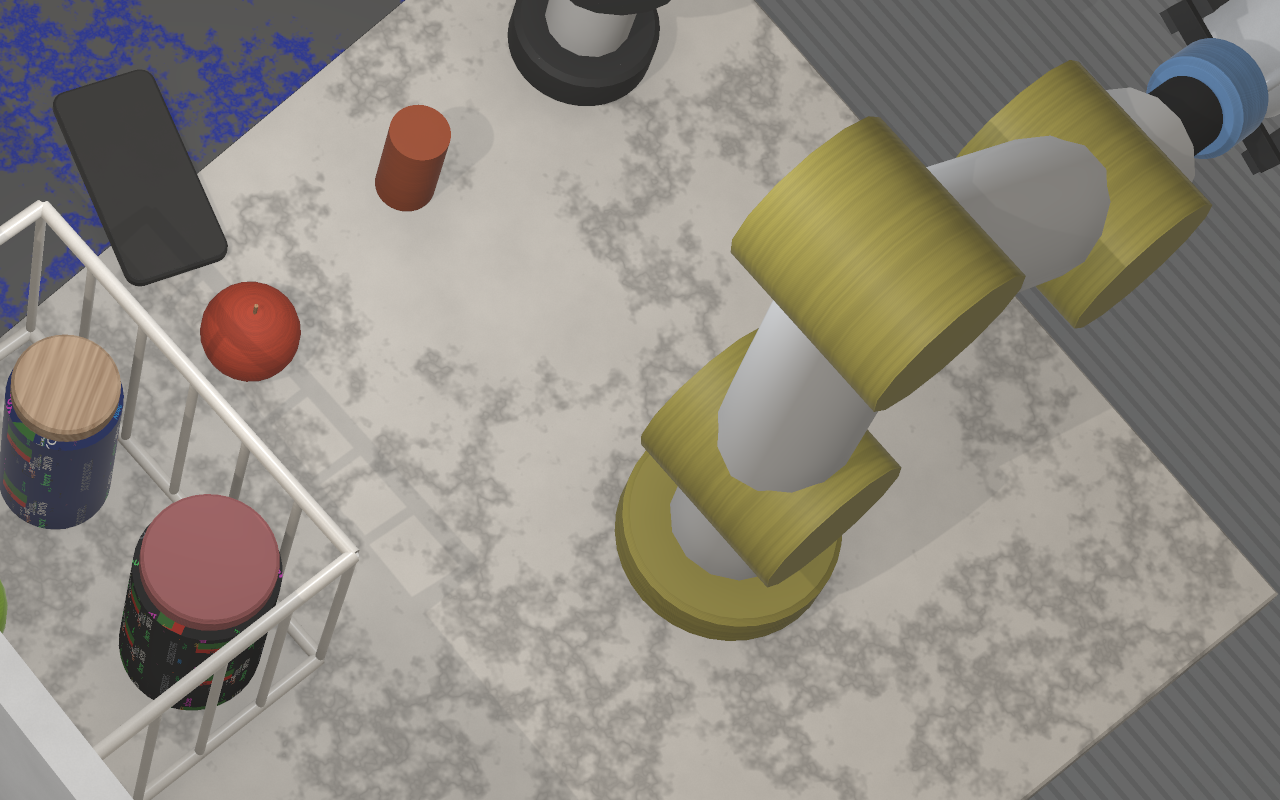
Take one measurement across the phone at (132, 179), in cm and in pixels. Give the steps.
Real size ≈ 6.9 cm
Opposite edges: (91, 198), (188, 156)
Size in the image = √((188 - 91)² + (198 - 156)²) = 106 px
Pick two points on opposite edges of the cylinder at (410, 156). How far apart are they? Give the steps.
Real size ≈ 3.8 cm
Opposite edges: (383, 149), (441, 166)
Size in the image = √((441 - 383)² + (166 - 149)²) = 60 px
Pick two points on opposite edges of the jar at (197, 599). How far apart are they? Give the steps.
Real size ≈ 8.0 cm
Opposite edges: (144, 530), (229, 640)
Size in the image = √((229 - 144)² + (640 - 530)²) = 139 px
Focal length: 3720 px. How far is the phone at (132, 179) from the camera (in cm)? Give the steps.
Depth = focal length · real size / size in the image = 3720 · 6.9 / 106 = 242.2 cm
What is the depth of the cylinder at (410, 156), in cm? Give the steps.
Depth = focal length · real size / size in the image = 3720 · 3.8 / 60 = 235.6 cm
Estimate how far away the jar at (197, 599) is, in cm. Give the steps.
Depth = focal length · real size / size in the image = 3720 · 8.0 / 139 = 214.1 cm
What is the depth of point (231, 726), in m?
2.26
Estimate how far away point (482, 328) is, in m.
2.40
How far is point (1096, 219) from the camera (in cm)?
213.2
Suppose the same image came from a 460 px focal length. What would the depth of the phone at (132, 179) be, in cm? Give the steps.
Depth = focal length · real size / size in the image = 460 · 6.9 / 106 = 29.9 cm
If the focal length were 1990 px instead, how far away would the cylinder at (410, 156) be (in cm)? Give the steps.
Depth = focal length · real size / size in the image = 1990 · 3.8 / 60 = 126.0 cm
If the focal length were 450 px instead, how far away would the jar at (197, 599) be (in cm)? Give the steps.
Depth = focal length · real size / size in the image = 450 · 8.0 / 139 = 25.9 cm
